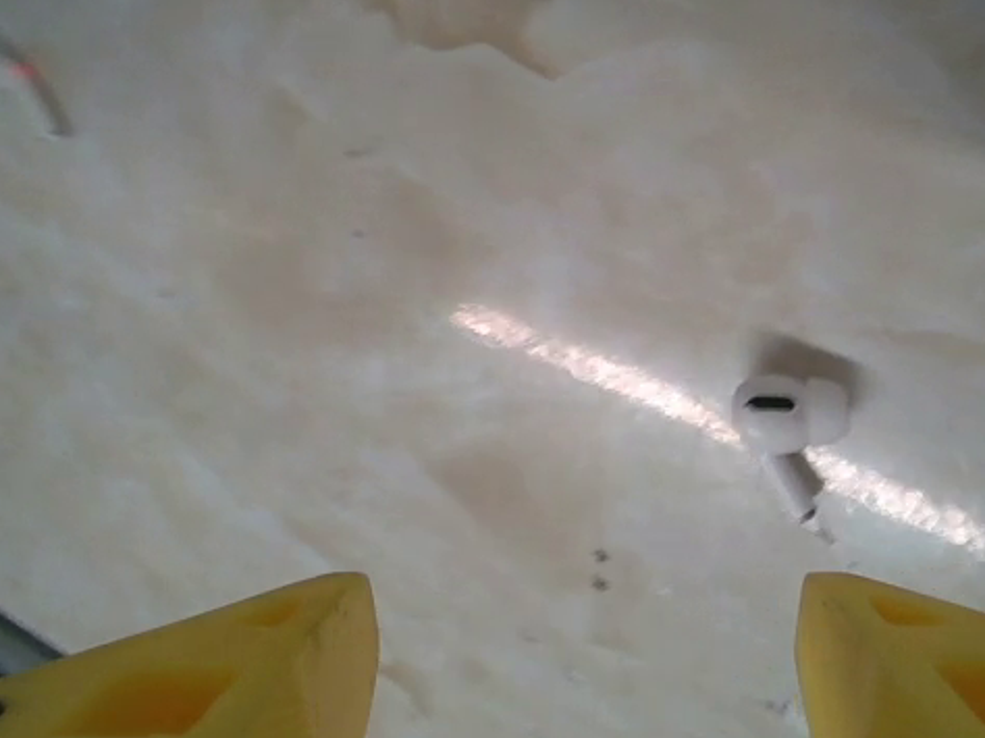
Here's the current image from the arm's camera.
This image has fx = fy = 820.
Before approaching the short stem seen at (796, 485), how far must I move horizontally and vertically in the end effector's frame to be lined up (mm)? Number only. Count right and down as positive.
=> 44, 35
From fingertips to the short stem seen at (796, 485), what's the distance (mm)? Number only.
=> 87
